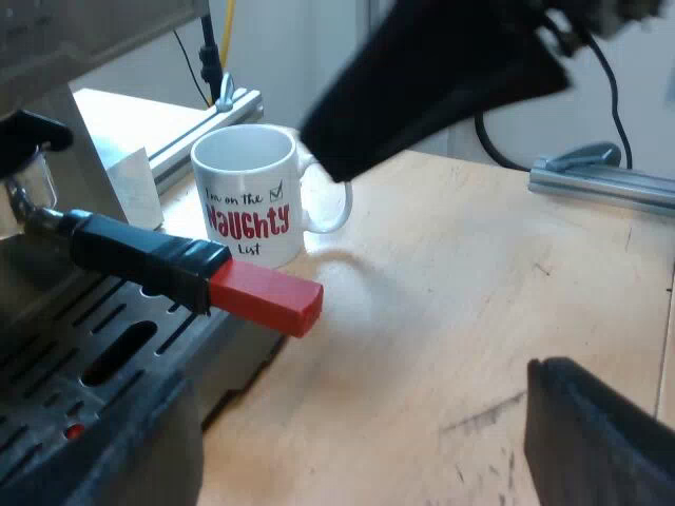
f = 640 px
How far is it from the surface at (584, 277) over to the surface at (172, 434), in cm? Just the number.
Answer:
46.0
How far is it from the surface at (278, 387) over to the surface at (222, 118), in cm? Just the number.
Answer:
37.6
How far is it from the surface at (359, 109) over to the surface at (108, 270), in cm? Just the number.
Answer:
15.9
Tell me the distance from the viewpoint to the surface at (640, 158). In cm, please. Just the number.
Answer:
125.9
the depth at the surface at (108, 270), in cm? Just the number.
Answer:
29.1
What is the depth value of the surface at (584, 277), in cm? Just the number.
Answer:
50.8
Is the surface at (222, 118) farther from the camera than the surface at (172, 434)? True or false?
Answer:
True
